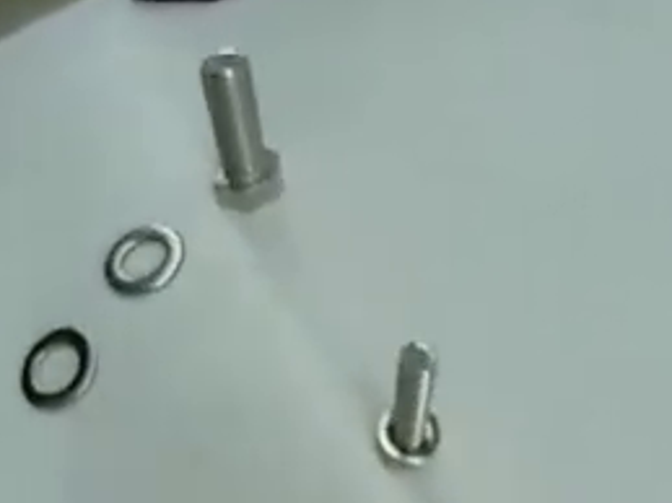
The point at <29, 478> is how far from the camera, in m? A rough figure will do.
~0.17 m
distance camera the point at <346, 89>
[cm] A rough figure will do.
~30 cm
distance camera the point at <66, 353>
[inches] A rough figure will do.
~8 in
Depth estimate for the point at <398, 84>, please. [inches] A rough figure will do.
~12 in
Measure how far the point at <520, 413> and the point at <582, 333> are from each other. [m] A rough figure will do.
~0.04 m
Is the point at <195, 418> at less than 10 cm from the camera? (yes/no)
no
